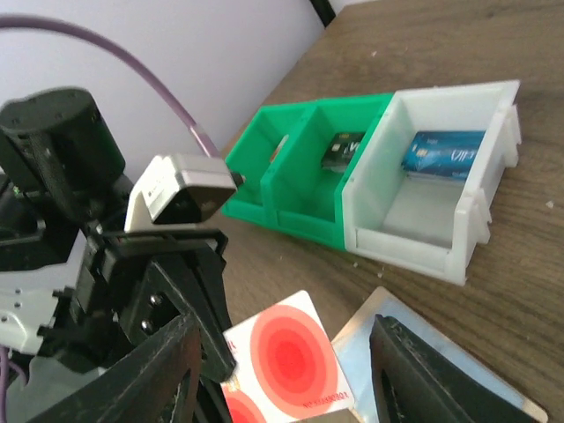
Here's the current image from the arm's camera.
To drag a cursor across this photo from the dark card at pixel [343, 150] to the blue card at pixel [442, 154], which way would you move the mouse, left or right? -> right
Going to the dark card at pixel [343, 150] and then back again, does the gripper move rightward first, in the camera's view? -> yes
